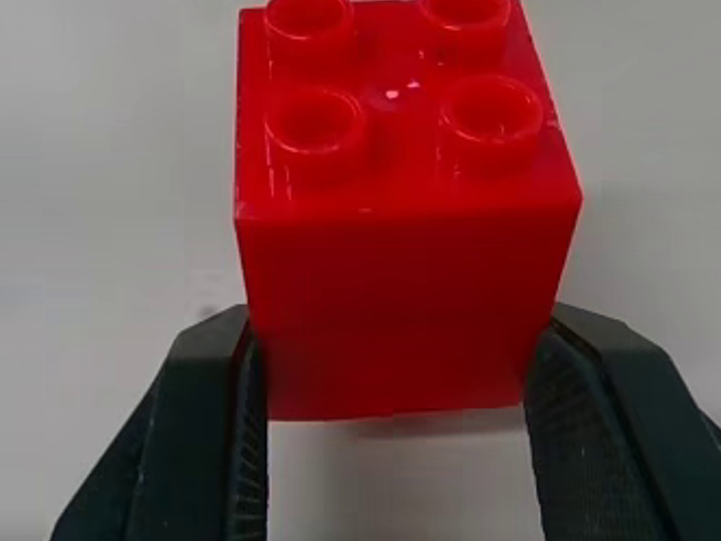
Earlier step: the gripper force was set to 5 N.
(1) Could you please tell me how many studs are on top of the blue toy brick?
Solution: The brick is red, with four studs.
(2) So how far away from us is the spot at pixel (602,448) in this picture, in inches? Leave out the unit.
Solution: 2.9
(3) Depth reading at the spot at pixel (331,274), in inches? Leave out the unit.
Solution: 3.2
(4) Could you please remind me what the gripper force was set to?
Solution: It was set to 5 N.
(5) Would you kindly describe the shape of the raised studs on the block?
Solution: The studs are round and cylindrical, with hollow tops.
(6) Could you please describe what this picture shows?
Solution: A glossy toy building brick sits between two dark gripper fingers above a plain, pale surface.
